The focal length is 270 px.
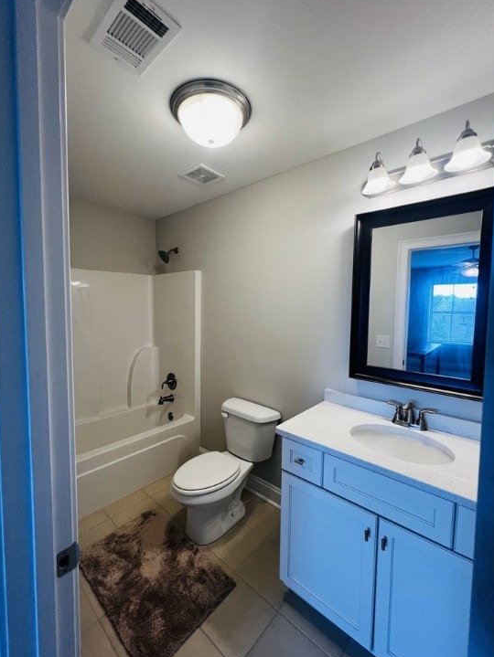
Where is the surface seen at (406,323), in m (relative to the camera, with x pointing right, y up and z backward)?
(0.84, 0.03, -1.45)

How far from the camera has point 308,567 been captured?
1301mm

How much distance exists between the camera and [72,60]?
3.35 ft

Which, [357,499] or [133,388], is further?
[133,388]

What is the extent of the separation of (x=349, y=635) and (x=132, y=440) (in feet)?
5.62

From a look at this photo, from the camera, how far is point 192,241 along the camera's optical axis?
2.52m

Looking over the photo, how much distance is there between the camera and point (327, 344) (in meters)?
1.73

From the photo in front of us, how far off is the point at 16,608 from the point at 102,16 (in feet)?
5.19

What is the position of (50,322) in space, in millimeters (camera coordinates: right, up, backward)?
(-371, 13, -508)

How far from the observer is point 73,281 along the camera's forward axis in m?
2.42

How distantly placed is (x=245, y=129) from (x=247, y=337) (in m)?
1.34

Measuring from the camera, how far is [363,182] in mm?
1547

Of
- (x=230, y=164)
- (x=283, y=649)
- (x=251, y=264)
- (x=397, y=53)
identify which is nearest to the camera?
(x=397, y=53)

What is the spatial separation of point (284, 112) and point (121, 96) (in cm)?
76

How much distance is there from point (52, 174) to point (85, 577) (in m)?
1.99

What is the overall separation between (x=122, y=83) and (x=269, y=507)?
2.66 m

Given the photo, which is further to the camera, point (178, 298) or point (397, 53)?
point (178, 298)

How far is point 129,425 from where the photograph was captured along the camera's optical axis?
2689 mm

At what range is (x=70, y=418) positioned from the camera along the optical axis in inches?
21.8

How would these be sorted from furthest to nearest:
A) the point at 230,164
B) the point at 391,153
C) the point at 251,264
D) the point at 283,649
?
the point at 251,264 > the point at 230,164 > the point at 391,153 > the point at 283,649

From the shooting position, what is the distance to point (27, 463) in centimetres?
49

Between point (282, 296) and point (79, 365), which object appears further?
point (79, 365)

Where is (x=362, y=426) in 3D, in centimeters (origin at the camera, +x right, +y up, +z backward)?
(60, -51, -143)
